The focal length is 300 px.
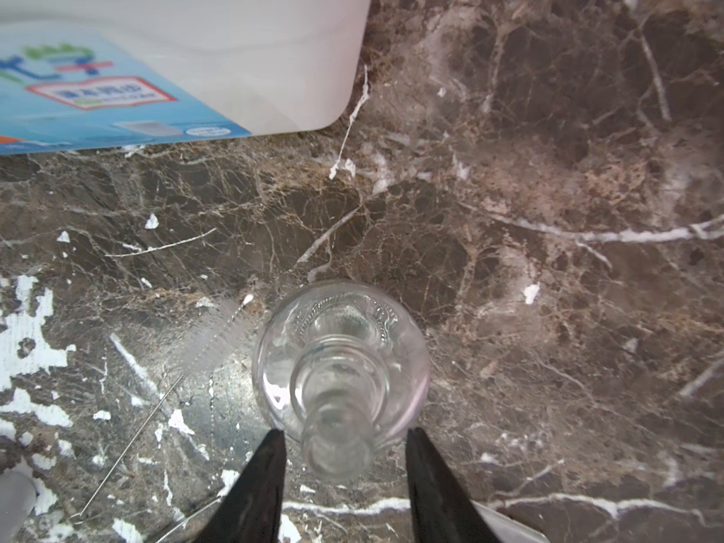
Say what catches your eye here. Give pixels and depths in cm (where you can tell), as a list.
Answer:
- clear glass flask [342, 371]
- thin tube brush [212, 339]: 17.5 cm

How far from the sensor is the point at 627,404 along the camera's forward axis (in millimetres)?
195

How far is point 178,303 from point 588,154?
0.239 metres

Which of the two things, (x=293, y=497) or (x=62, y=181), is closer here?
(x=62, y=181)

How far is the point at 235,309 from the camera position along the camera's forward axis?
0.567 ft

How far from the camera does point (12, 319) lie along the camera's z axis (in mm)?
168

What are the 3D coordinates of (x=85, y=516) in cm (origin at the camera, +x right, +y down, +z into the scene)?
(-18.6, 15.3, 19.1)

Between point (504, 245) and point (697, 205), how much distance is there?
0.104m

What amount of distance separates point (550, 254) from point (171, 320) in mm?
221

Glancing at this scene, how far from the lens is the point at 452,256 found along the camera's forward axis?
17.5 cm

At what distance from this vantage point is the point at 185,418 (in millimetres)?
183

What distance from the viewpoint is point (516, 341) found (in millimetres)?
184

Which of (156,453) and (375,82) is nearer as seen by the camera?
(375,82)

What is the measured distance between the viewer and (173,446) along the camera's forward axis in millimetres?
185

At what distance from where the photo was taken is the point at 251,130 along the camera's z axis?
14.1cm

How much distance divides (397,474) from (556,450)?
0.330ft

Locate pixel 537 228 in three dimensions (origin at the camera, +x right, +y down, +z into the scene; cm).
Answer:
(9.6, -2.2, 17.4)
